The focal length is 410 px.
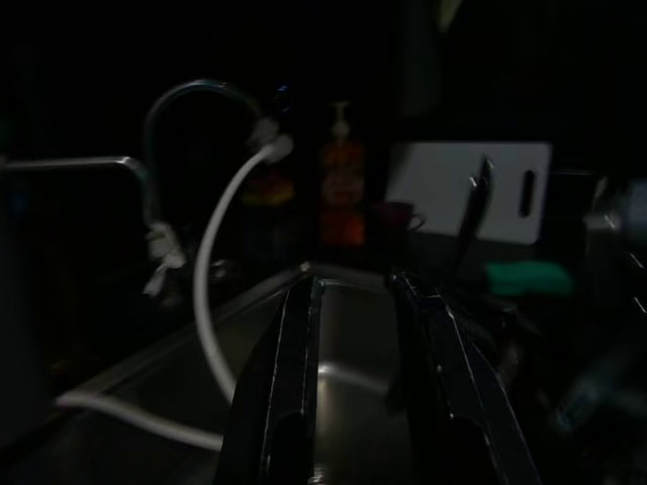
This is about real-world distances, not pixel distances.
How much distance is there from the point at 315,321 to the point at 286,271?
62.4cm

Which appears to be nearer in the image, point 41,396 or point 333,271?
point 41,396

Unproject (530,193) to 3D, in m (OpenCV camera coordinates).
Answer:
(0.377, -0.084, 0.753)

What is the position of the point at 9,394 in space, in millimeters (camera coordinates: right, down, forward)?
(-264, 130, 341)

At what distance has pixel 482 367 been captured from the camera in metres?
0.072

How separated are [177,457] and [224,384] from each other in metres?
0.162

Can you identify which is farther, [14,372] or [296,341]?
[14,372]

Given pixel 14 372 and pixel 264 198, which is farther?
pixel 264 198

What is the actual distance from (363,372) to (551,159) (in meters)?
0.509

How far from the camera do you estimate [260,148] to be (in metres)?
0.555

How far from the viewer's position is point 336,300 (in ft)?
2.299

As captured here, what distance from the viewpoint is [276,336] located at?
81 mm

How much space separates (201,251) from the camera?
1.501 feet

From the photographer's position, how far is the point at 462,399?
0.220ft

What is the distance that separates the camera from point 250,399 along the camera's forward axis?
6.8 cm

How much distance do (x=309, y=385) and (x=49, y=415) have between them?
1.421 feet

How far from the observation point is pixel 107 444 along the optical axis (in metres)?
0.417
